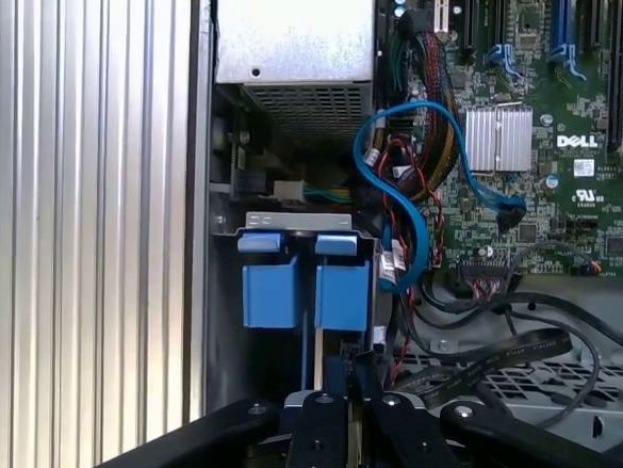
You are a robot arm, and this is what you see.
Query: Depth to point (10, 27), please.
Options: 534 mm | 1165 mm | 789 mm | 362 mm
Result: 362 mm
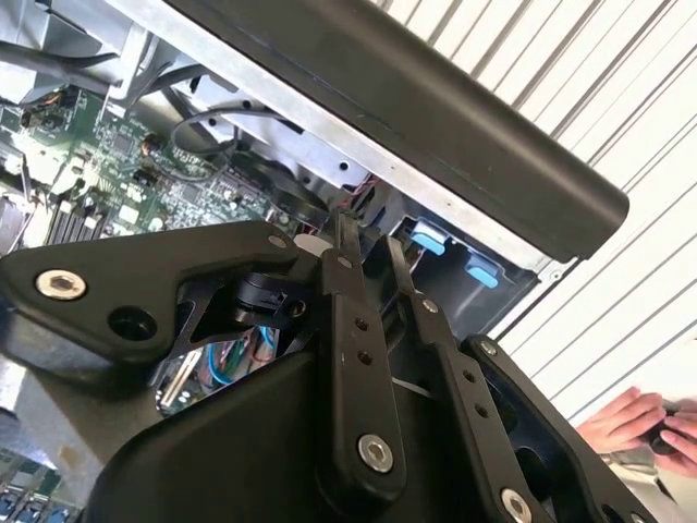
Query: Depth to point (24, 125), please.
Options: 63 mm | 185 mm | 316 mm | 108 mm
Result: 316 mm
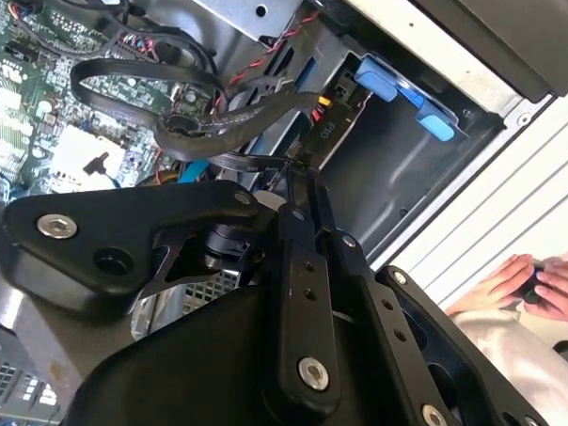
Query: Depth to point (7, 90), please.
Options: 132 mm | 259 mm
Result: 259 mm
